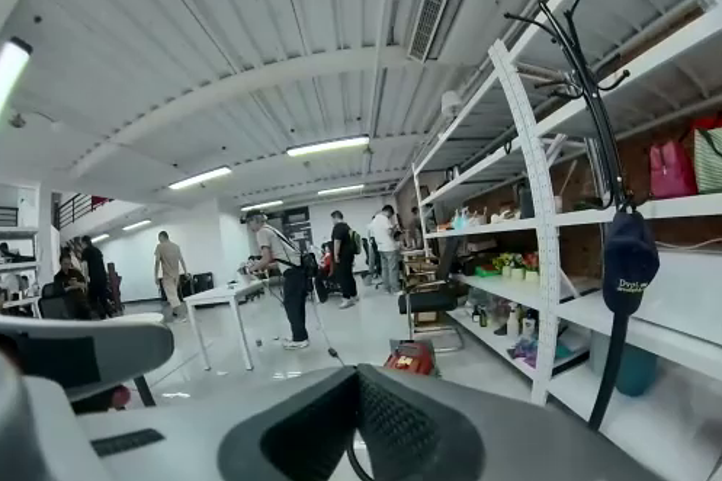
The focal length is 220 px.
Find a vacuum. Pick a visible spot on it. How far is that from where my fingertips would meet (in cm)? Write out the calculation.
Where the fingertips would meet: at (342, 362), depth ≈ 10.7 cm
Vacuum: at (410, 359), depth ≈ 101.5 cm
Ahead = object depth − fingertip depth = 101.5 − 10.7 = 90.8 cm
Right of the fingertips ≈ 27.8 cm
Down from the fingertips ≈ 44.7 cm
Distance = √(ahead² + right² + down²) = √(90.8² + 27.8² + 44.7²) = 105.0 cm
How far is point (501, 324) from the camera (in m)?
1.572
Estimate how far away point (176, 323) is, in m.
3.693
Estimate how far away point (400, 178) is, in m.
5.502
